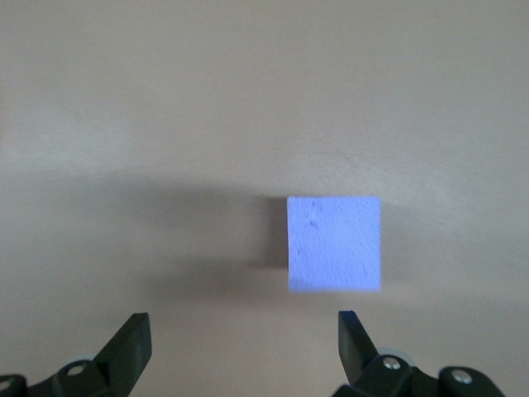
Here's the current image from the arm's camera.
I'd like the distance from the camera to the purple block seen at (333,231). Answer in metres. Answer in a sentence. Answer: In this image, the depth of the purple block seen at (333,231) is roughly 0.203 m.
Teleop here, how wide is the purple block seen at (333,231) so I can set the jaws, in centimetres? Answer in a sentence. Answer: Edge to edge, the purple block seen at (333,231) spans 5.7 cm.
